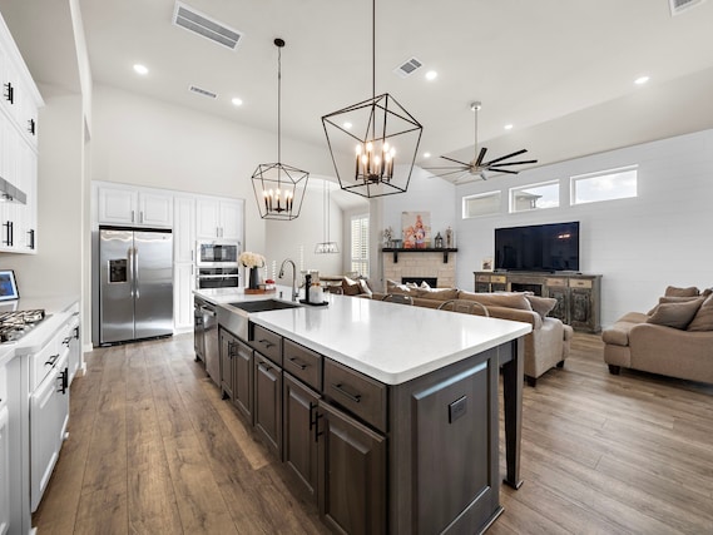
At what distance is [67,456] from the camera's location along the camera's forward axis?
6.99 ft

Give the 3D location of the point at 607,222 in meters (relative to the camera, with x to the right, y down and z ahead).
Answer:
(4.47, -0.80, 5.45)

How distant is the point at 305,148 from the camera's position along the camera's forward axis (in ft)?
21.6

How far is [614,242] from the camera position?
17.6 feet

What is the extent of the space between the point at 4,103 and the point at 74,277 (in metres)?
1.80

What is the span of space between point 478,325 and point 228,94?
495 centimetres

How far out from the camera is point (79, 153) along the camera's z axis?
3523 mm

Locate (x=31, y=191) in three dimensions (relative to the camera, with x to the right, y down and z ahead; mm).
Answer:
(-2957, -699, 3084)

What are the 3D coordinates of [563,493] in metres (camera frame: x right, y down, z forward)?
(1.12, 1.22, 1.67)

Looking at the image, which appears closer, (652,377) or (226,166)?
(652,377)

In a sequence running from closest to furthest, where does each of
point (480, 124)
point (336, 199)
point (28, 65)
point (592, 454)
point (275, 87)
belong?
point (592, 454) < point (28, 65) < point (275, 87) < point (480, 124) < point (336, 199)

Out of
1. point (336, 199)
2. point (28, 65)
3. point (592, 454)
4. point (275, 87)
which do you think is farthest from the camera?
point (336, 199)

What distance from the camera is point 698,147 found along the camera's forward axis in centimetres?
450

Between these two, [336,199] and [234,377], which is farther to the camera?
[336,199]

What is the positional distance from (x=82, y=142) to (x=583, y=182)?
7.60 m

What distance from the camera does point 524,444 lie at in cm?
214

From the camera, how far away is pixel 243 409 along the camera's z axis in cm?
234

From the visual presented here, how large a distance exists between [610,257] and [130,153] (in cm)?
799

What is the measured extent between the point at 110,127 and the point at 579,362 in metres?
7.14

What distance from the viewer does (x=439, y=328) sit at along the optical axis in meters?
1.67

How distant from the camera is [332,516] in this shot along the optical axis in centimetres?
135

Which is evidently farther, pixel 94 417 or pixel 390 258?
pixel 390 258

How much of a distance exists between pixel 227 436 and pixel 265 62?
411 cm
